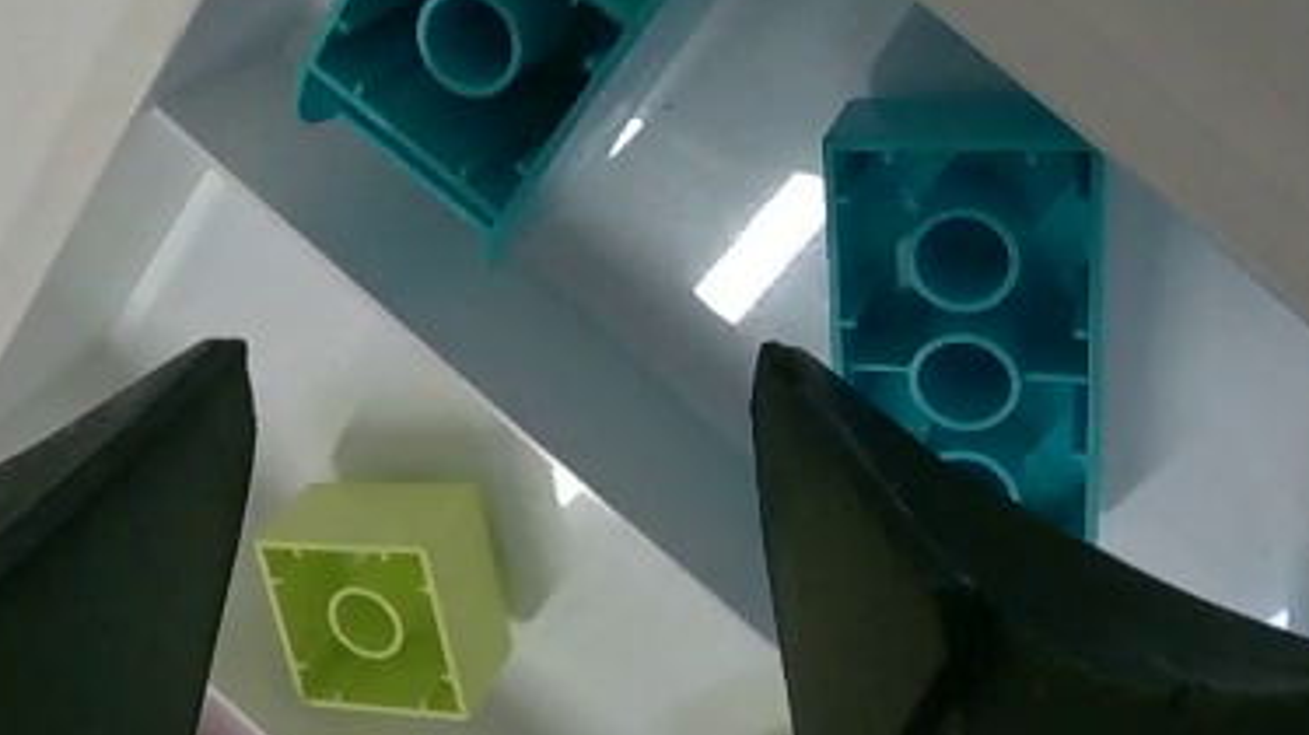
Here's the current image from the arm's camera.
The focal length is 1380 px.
To stop the yellow-green brick seen at [386, 586] from being pushed sideways into the teal-blue lego seen at [960, 201], which side of the yellow-green brick seen at [386, 586] should a stopper go on, left or right, as the camera sees it?
(A) left (B) right
(B) right
After exchanging the two side halves of this picture, would the right half contain the yellow-green brick seen at [386, 586]?
(A) yes (B) no
(A) yes
If each half of the frame held a separate inventory, which half's inventory, right or left, would be missing the teal-blue lego seen at [960, 201]?
(A) left (B) right
(A) left
